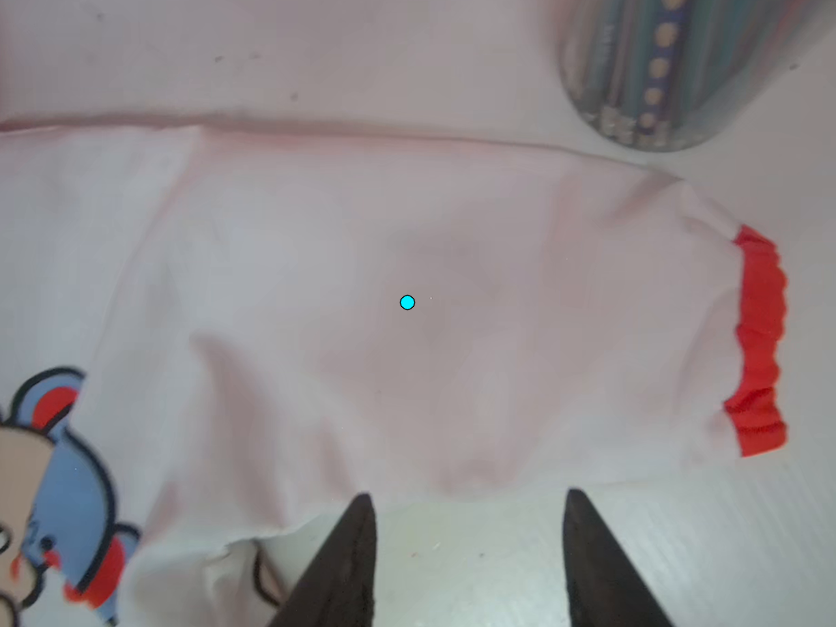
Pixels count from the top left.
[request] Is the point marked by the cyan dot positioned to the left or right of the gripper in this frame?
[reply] left
